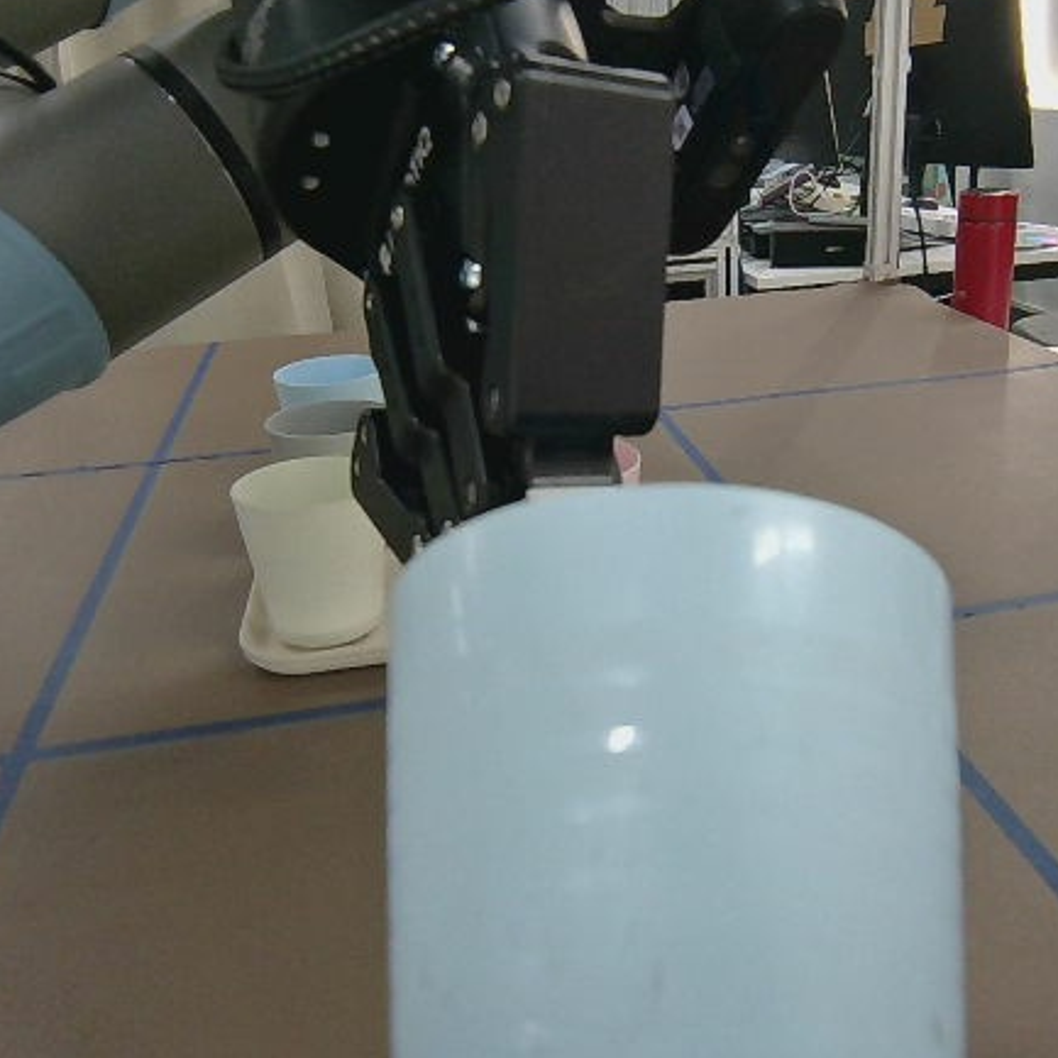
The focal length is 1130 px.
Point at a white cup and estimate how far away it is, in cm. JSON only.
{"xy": [673, 746], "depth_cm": 12.9}
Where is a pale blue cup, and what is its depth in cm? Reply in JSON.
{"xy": [331, 377], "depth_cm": 77.3}
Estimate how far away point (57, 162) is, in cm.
29.9
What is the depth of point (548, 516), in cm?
14.2
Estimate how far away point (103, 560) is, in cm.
70.1
